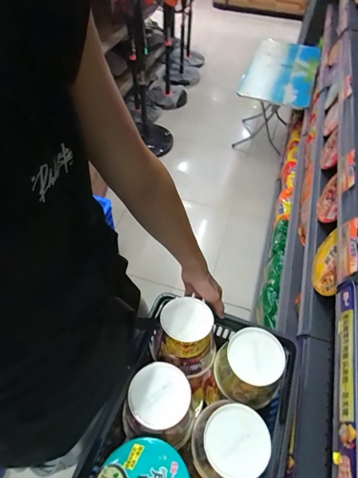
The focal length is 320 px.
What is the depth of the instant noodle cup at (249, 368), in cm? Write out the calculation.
Endpoints: (263, 329), (235, 401)
True size ≈ 14.8 cm
Size in pixels = sqrt((263 - 235)^2 + (401 - 329)^2) = 77 px
Depth = focal length * true size / size in pixels = 320 * 14.8 / 77 = 61.5 cm
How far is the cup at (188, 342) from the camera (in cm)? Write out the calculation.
Endpoints: (187, 296), (187, 377)
True size ≈ 16.4 cm
Size in pixels = 377 - 296 = 81 px
Depth = focal length * true size / size in pixels = 320 * 16.4 / 81 = 64.8 cm
